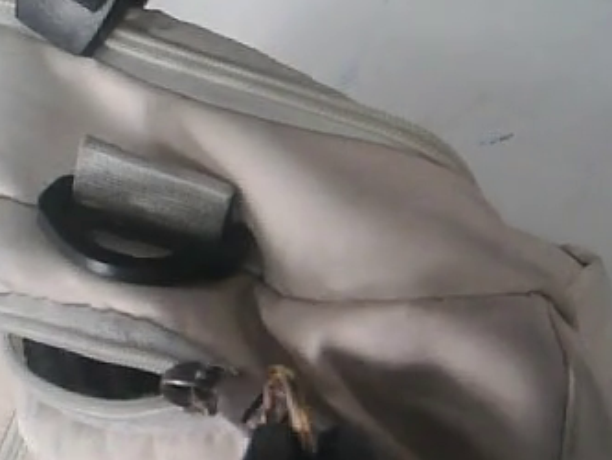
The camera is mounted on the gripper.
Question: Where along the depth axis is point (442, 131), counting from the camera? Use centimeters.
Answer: Roughly 43.5 centimeters from the viewpoint.

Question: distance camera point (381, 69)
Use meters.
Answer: It's 0.483 meters away.

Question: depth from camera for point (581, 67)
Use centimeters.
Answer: Depth: 40.7 centimeters.

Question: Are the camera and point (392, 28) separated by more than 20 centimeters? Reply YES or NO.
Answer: YES

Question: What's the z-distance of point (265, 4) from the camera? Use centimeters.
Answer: It's 57.4 centimeters away.

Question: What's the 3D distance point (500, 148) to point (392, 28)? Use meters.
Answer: approx 0.119 meters

